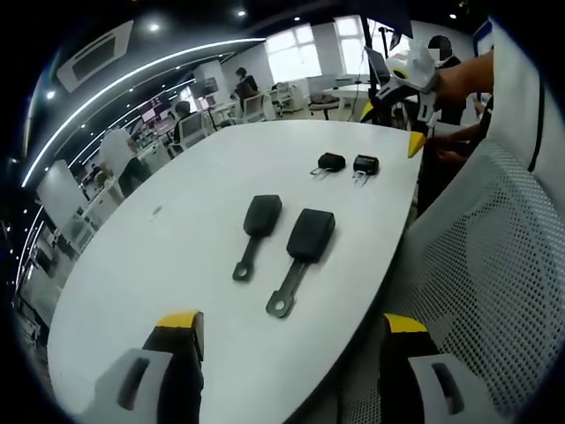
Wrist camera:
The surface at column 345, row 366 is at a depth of 154 millimeters.
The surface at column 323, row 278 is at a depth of 220 millimeters.
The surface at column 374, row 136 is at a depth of 472 millimeters.
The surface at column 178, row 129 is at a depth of 1735 millimeters.
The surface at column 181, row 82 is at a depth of 2983 millimeters.
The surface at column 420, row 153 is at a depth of 375 millimeters.
